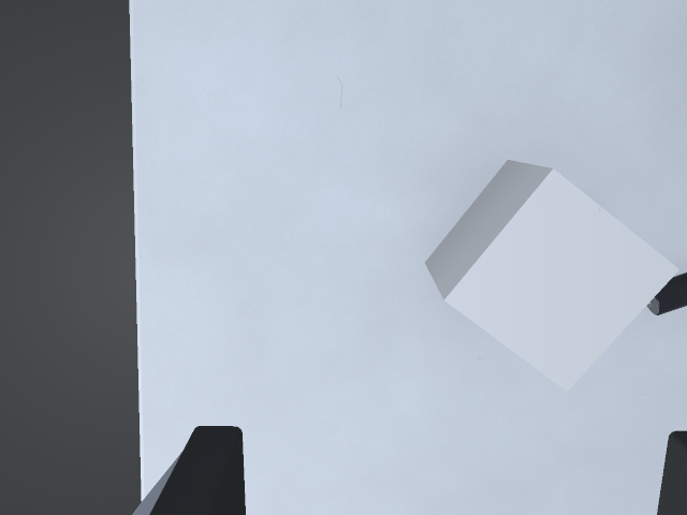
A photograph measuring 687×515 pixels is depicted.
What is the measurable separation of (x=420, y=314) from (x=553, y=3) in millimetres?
110

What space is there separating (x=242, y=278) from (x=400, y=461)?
92 millimetres

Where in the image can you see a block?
[546, 270]

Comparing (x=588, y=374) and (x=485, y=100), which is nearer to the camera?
(x=485, y=100)

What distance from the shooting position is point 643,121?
7.16 inches

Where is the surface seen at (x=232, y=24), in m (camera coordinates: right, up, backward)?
(-0.036, 0.075, -0.178)

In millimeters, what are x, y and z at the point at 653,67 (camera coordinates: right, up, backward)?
(99, 61, -178)

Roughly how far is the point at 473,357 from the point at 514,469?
0.048 meters

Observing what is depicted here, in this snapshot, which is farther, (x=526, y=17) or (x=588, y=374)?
(x=588, y=374)

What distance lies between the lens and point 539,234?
14.6 centimetres

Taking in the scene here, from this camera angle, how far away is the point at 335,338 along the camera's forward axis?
201 mm

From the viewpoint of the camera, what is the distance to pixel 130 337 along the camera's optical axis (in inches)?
45.24

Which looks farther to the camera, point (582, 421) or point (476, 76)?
point (582, 421)

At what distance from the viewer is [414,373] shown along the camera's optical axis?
0.668 ft

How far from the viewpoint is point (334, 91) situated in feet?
0.597

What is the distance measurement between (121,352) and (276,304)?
1068mm

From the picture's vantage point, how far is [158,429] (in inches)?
8.31

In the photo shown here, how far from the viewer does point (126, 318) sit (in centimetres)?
114.0
